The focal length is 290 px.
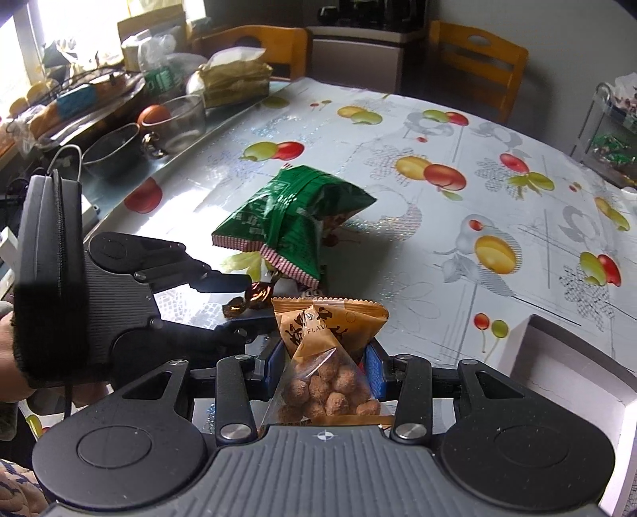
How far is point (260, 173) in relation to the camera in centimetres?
38.5

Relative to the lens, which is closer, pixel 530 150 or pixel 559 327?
pixel 559 327

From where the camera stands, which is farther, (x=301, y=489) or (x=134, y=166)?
(x=134, y=166)

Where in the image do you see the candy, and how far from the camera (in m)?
(255,296), 0.244 m

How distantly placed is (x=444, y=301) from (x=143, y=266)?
25.6 centimetres

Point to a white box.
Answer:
[577,358]

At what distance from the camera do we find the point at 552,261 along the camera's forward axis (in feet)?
0.923

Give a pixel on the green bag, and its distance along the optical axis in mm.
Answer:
[291,215], 237 mm

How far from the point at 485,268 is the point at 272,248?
21.6cm

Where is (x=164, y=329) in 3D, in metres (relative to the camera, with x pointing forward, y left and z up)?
(0.158, 0.097, -0.034)

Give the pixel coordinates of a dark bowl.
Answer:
(112, 151)

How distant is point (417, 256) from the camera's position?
29.3cm

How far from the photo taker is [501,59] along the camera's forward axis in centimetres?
81.9

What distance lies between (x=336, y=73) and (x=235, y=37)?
52.1cm

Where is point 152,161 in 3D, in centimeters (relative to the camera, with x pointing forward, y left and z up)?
(43.5, 30.8, 19.6)

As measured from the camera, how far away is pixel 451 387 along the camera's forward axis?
0.083 meters

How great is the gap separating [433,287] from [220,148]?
0.376 metres

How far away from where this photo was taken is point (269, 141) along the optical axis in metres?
0.436

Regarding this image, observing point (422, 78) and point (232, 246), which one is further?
point (422, 78)

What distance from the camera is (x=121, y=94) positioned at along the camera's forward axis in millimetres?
473

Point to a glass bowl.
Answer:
[179,119]

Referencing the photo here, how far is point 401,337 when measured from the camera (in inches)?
9.60
